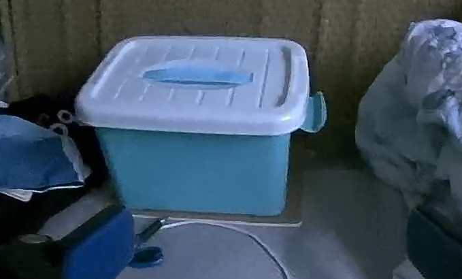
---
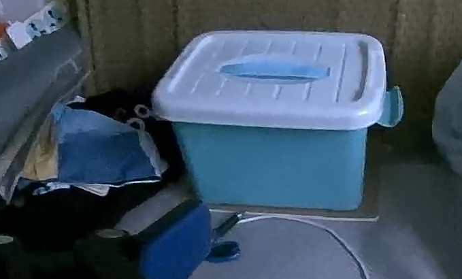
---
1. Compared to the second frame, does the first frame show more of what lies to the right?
yes
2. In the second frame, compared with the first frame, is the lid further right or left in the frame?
right
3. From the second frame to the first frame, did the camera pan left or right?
right
